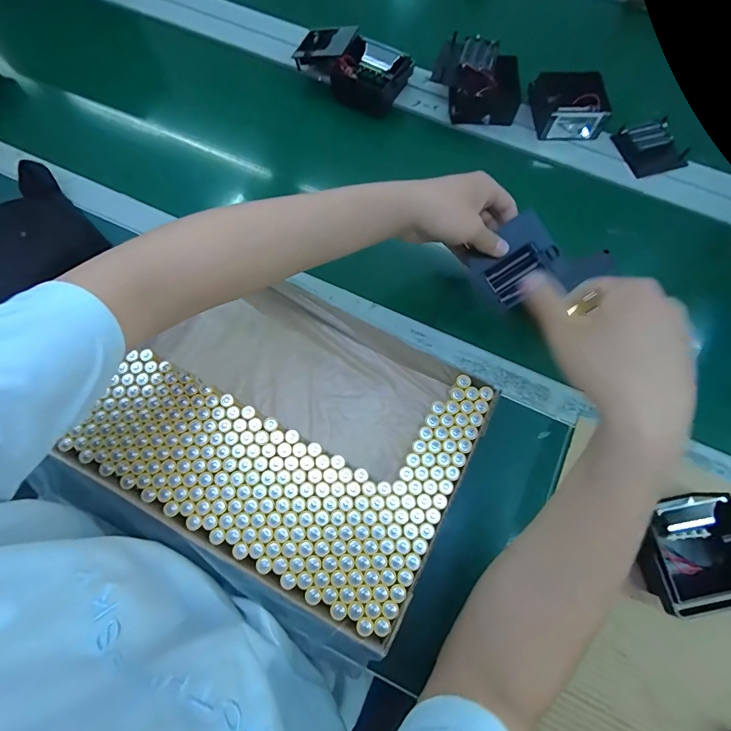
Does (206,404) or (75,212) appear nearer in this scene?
(206,404)

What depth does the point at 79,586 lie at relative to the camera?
0.23m

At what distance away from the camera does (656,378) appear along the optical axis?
0.23 meters

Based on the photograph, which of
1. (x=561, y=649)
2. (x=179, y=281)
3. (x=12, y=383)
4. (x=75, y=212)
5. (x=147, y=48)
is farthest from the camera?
(x=147, y=48)

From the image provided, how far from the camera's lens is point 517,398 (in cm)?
43.4

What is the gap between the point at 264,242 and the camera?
13.32 inches

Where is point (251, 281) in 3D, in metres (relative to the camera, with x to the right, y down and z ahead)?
(-0.103, -0.076, 0.354)

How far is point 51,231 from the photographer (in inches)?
19.03

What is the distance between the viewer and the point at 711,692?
14.42 inches

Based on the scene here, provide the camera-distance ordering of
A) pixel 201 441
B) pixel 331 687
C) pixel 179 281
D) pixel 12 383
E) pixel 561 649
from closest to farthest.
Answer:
1. pixel 12 383
2. pixel 561 649
3. pixel 179 281
4. pixel 201 441
5. pixel 331 687

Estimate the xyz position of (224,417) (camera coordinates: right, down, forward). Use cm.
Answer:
(-13.6, 5.1, 37.8)

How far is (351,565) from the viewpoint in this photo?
338 mm

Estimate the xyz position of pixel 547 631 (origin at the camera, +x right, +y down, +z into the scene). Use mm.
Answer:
(125, 183, 270)

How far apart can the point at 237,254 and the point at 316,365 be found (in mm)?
149

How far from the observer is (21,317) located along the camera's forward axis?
0.24 metres

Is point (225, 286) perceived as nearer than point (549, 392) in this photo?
Yes

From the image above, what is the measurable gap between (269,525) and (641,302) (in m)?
0.33

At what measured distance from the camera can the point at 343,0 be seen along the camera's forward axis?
1002mm

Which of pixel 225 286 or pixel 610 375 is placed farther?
pixel 225 286

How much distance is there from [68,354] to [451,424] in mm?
306

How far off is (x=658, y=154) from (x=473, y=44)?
298 mm

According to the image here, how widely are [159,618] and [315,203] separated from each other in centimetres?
34.0

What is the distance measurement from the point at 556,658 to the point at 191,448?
33.4cm
